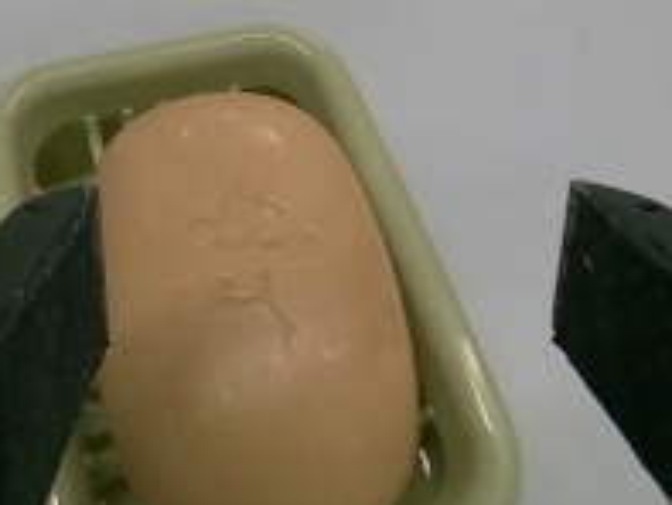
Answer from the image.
1. In the actual world, pixel column 578, row 448 is how far from pixel column 56, row 267? Answer in cm. Number only.
13.0
2. Compute the depth of pixel column 182, row 315 in camera coordinates. Answer in cm. Number only.
12.3
3. does the soap at column 257, row 346 exceed 25 centimeters in distance from the camera
Write 1 for yes and 0 for no.
0
4. Depth-wise, pixel column 39, row 15 or pixel column 56, row 267: which comes first?
pixel column 56, row 267
5. Does pixel column 578, row 448 lie farther from the camera than pixel column 554, row 179? Write 1 for yes and 0 for no.
0
6. The soap at column 257, row 346 from pixel column 554, row 179, distance? Answer in cm. Number only.
11.2
7. Now find how far pixel column 533, row 35 is from pixel column 182, row 315. Answer in cm. Number only.
15.2
